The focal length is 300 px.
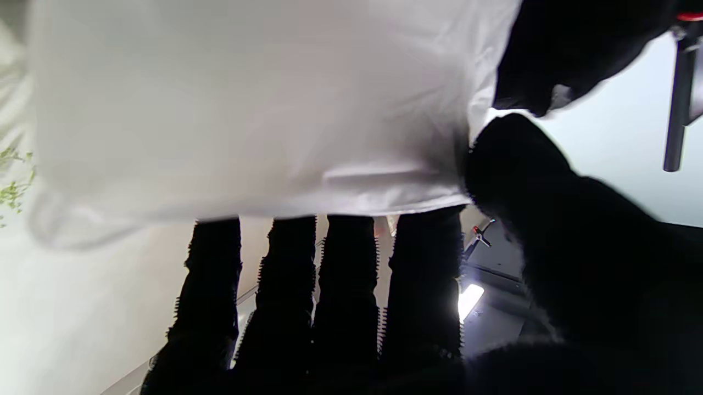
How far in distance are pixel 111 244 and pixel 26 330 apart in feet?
0.575

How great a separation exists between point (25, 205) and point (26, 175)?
1.82 inches

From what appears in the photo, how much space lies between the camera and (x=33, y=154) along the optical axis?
0.449 m

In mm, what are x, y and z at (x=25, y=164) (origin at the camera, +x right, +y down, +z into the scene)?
(-478, -48, 445)

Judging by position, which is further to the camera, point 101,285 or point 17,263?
point 101,285

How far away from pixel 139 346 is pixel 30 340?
0.167 m

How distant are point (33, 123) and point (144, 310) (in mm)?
371

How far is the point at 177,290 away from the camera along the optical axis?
24.39 inches

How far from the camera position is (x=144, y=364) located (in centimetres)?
60.2

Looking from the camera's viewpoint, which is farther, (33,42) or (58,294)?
(58,294)

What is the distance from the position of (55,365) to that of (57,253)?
20.0 centimetres

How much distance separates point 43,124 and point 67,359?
40.3 centimetres

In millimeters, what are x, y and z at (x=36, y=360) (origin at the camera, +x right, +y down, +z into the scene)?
(-510, 276, 489)

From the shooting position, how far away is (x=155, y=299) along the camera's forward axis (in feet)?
1.951

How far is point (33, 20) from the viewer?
16.38 inches

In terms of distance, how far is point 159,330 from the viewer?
611 millimetres

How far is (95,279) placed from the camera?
52.8cm

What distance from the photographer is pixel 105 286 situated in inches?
21.21

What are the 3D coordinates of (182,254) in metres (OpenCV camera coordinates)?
(-0.326, 0.119, 0.614)

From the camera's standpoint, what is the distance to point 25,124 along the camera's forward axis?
1.426 feet
